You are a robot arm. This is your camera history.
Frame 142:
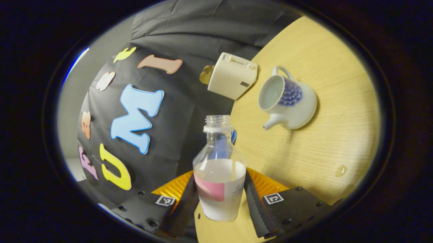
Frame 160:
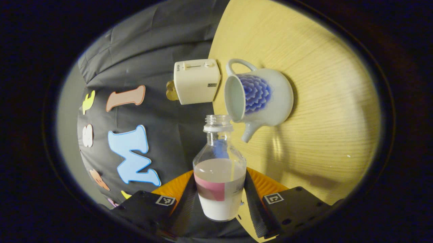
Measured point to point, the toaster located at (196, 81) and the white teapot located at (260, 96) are 0.284 m apart.
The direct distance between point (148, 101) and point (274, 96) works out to 0.601 m.
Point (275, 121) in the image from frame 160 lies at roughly 0.114 m from the camera.
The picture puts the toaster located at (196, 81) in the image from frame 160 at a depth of 0.325 m.
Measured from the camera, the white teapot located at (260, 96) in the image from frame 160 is 0.095 m away.
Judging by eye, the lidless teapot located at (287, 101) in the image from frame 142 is 0.103 m from the camera.
